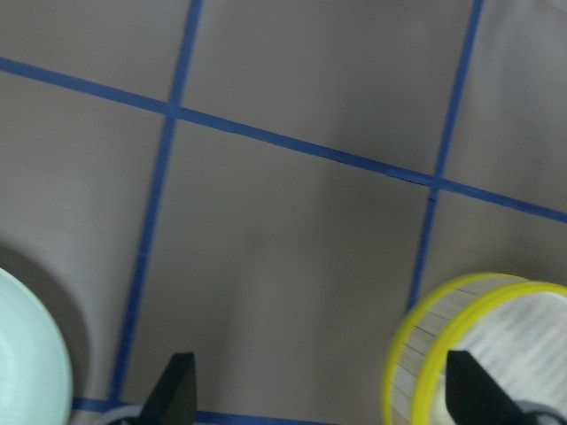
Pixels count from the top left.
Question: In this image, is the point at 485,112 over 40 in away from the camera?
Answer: no

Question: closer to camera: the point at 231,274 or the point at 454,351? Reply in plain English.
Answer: Pretty sure it's the point at 454,351.

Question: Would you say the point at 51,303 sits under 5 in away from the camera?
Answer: no

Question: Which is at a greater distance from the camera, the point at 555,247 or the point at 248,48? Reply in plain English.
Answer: That would be the point at 555,247.

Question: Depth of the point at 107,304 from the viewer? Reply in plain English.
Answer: The camera is 13 in from the point at 107,304.

